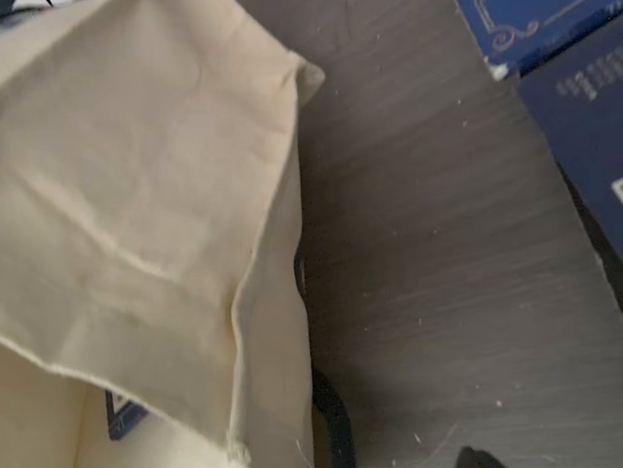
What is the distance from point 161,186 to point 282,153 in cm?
8.0

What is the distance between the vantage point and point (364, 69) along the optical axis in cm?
34.5

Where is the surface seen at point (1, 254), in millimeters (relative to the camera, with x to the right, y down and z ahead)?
(-122, 8, 172)

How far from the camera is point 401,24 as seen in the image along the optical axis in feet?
1.09

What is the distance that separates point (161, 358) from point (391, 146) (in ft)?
0.64

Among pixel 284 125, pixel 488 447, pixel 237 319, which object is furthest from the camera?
pixel 284 125

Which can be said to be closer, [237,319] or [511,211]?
[237,319]

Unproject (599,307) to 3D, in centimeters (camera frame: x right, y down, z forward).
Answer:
(12.2, 2.9, 23.6)

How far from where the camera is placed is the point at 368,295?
307 millimetres

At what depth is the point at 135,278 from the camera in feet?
0.66

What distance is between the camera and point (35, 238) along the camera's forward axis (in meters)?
0.18

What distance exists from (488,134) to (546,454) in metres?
0.15

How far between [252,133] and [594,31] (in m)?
0.17

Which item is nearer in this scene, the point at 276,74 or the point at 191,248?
the point at 191,248

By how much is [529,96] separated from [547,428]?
0.443 ft

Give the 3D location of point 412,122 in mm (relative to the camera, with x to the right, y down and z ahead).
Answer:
(60, -66, 312)

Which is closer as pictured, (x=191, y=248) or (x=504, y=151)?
(x=191, y=248)

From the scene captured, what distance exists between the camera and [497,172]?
0.27m

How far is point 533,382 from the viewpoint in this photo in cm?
24.4

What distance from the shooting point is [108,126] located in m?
0.22

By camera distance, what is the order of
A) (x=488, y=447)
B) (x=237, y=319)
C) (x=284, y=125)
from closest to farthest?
(x=237, y=319)
(x=488, y=447)
(x=284, y=125)

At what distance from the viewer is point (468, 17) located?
0.750ft

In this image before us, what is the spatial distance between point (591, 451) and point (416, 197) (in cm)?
13.7
